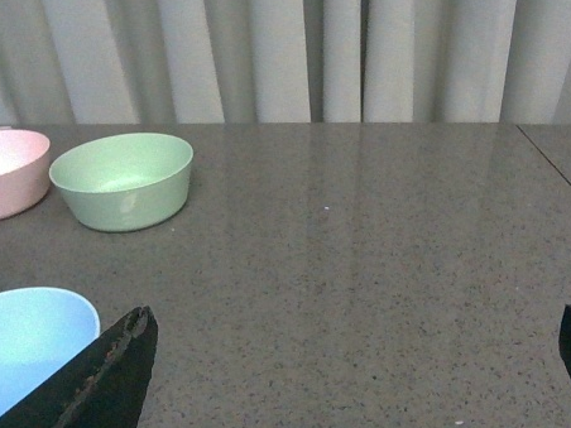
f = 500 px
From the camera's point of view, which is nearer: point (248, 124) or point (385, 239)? Between point (385, 239) and point (248, 124), the nearer to the camera turns out to be point (385, 239).
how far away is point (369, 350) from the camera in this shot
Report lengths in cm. The camera's distance to point (369, 350) comes out to 30.2 cm.
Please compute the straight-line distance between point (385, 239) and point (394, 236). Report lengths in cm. Measured in 3D, the distance from point (385, 239) to point (394, 236) is 0.8 cm.
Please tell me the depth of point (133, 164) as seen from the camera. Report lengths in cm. From the lens, point (133, 164) is about 49.8 cm away.
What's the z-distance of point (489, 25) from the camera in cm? The range from the camera to point (489, 25) is 55.7 cm.
